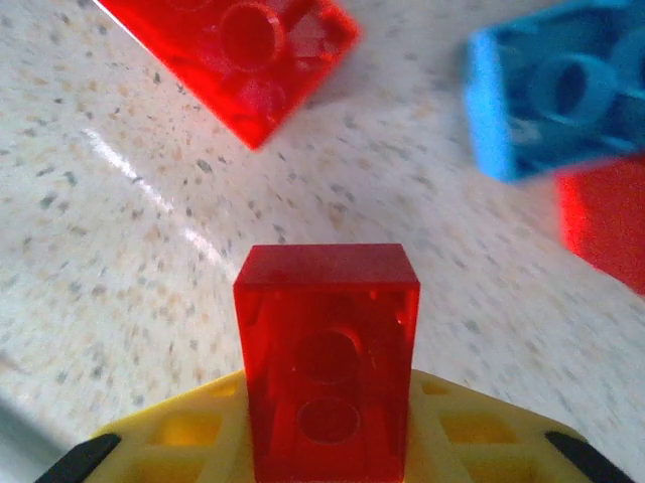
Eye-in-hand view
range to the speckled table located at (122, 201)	11.1 cm
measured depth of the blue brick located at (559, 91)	7.9 cm
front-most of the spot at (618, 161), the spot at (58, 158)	the spot at (618, 161)
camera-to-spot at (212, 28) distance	7.7 cm
